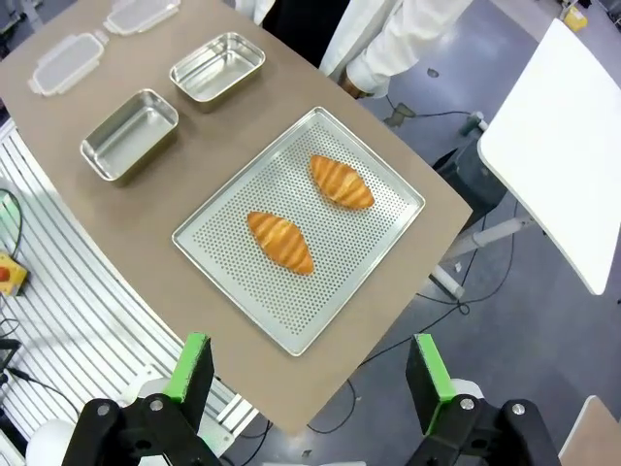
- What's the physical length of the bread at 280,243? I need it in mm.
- Roughly 138mm at its longest.
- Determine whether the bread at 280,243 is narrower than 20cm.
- Yes.
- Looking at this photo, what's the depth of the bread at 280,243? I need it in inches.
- About 23.1in from the camera.
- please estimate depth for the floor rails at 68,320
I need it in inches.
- Close to 25.4in.
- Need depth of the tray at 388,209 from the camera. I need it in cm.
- 68.9cm, roughly.
